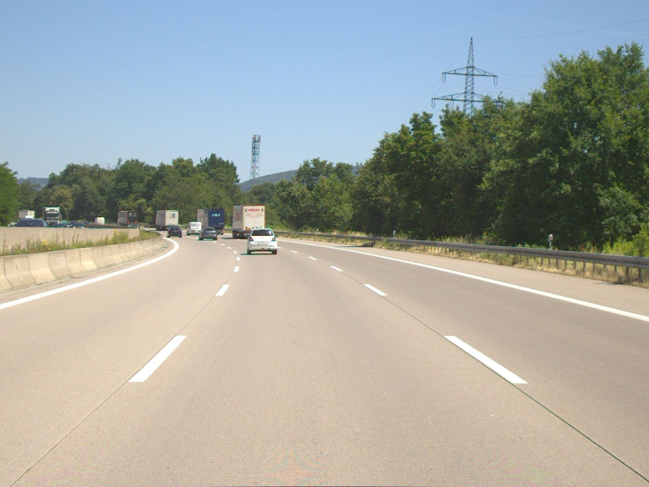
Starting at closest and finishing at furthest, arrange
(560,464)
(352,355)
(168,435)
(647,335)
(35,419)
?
(560,464) < (168,435) < (35,419) < (352,355) < (647,335)

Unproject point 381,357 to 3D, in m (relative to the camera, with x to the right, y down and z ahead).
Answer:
(0.66, 1.33, 16.28)

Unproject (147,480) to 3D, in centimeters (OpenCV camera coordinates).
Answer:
(-106, 142, 835)

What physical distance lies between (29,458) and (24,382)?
4641 mm

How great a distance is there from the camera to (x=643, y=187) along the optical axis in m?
66.8

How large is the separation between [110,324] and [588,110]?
50437mm

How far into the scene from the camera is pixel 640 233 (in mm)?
65526

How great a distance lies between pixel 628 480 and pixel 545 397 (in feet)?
13.7

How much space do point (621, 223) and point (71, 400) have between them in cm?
5475

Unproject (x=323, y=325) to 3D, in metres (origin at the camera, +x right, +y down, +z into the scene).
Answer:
(-0.02, 1.27, 21.77)

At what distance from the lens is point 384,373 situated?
14475 millimetres

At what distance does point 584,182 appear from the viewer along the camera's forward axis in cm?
6667

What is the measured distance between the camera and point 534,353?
16.8 m

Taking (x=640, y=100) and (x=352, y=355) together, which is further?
(x=640, y=100)

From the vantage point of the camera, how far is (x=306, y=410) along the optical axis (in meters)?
11.6

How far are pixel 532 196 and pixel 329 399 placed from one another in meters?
65.0

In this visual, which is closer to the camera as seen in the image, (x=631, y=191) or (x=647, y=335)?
(x=647, y=335)

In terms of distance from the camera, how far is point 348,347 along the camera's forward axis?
697 inches

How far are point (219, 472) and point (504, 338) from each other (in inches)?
437

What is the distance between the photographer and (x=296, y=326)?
21217 mm

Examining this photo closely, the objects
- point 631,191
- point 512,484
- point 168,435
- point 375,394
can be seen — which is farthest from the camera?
point 631,191

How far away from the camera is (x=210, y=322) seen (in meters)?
22.2
